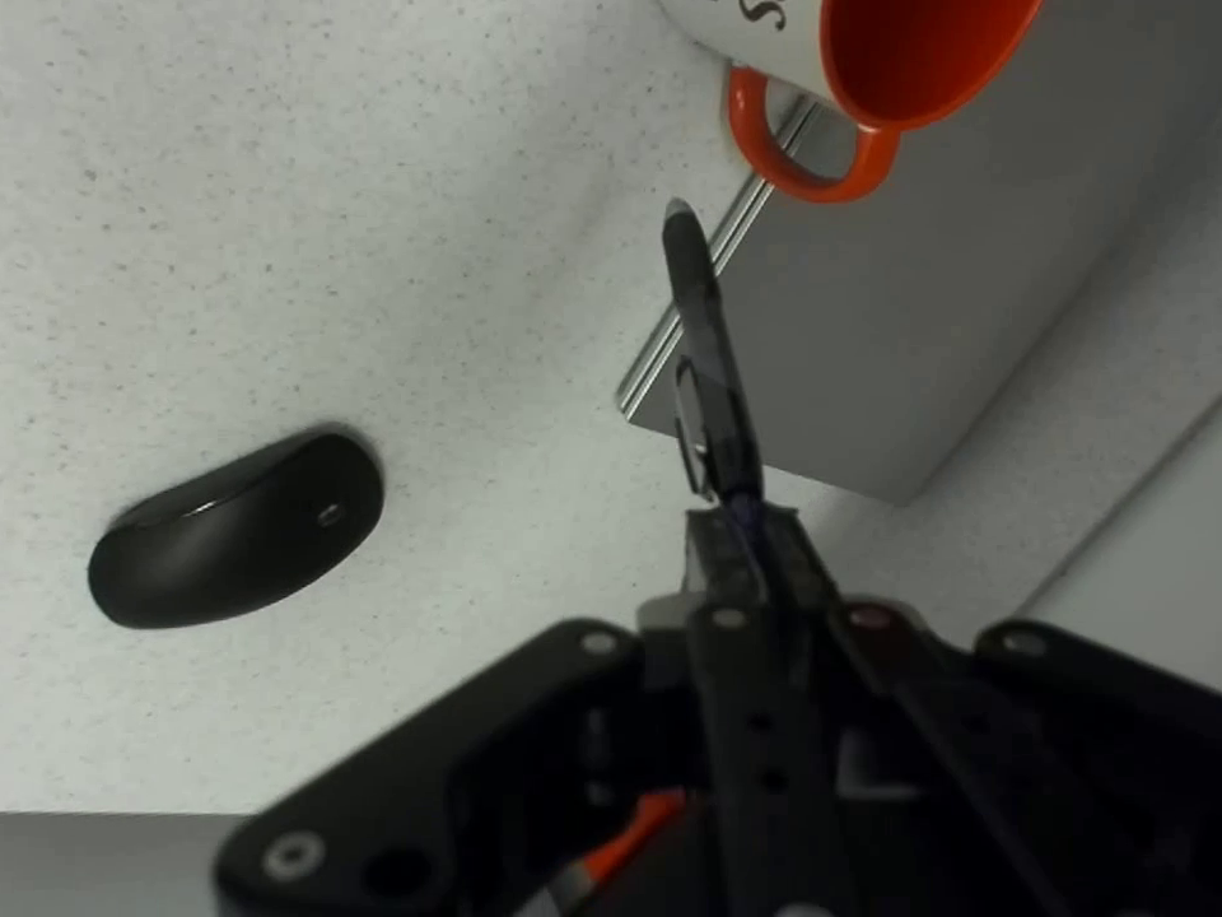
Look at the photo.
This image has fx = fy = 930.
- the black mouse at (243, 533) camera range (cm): 35.4
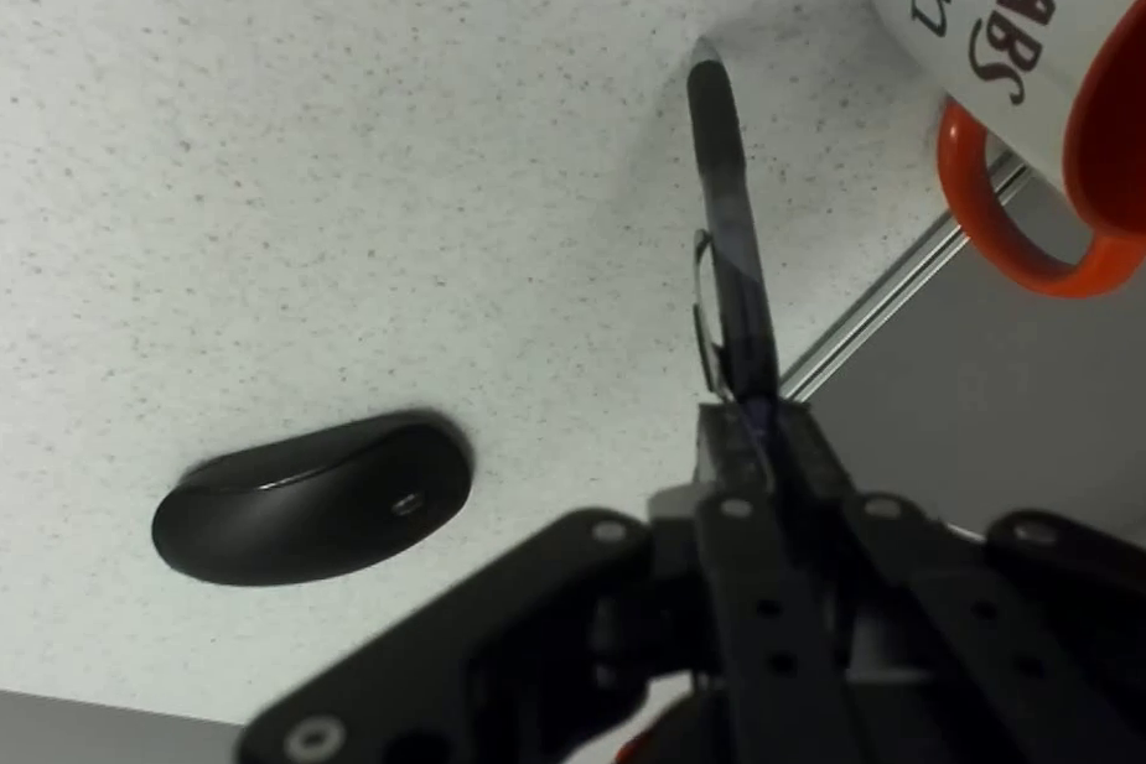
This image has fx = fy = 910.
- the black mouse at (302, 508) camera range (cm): 32.2
